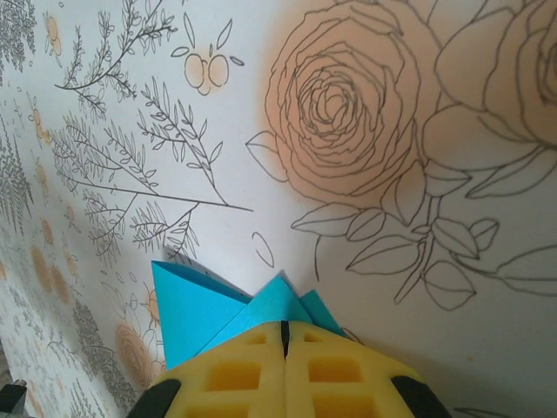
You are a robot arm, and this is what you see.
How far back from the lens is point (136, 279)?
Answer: 154 mm.
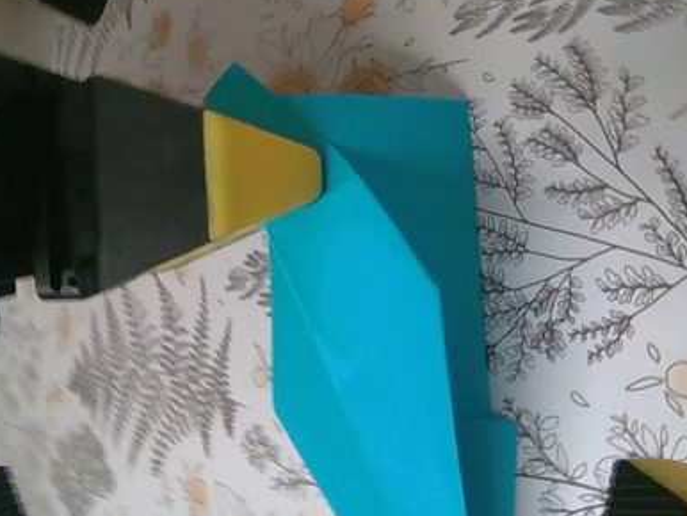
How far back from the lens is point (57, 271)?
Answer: 196 mm.
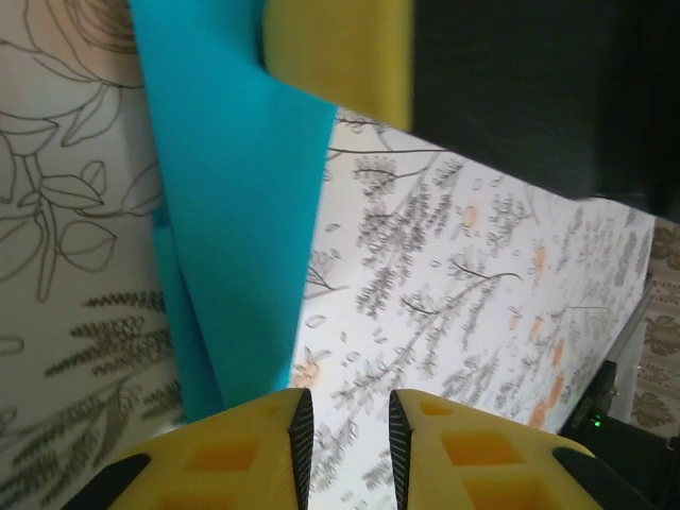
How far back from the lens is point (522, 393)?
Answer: 267 mm.
